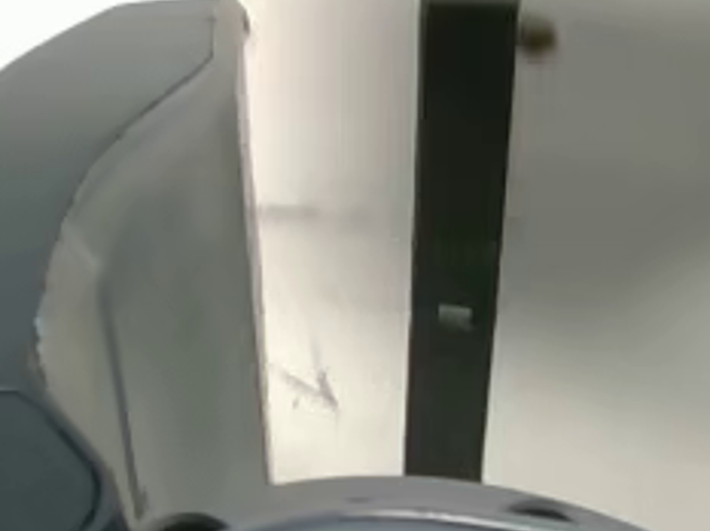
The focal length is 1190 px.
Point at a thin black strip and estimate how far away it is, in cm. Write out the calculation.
Position in the image: (464, 25)
Opposite edges: (417, 231), (502, 235)
Apparent span = sqrt((502 - 417)**2 + (235 - 231)**2) = 85 px
True span ~ 1.9 cm
Distance = focal length * true span / apparent span = 1190 * 1.9 / 85 = 26.6 cm
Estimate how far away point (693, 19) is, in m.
0.235
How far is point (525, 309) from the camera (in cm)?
27.6
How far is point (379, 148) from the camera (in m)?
0.264
